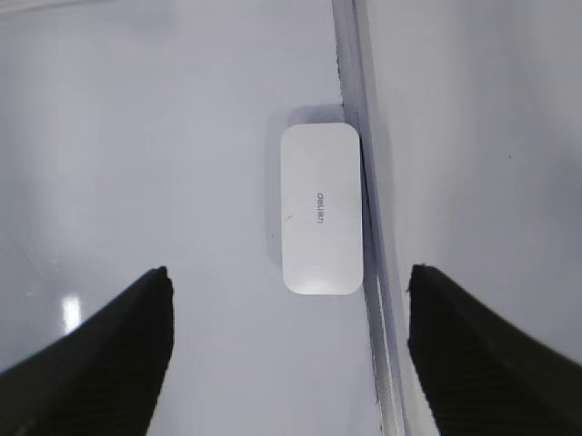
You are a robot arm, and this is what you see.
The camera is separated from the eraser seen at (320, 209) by 35.2 centimetres.
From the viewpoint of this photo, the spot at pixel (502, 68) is 35.9 centimetres away.
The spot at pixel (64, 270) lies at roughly 38.9 centimetres from the camera.
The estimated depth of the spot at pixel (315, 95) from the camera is 37.2 centimetres.
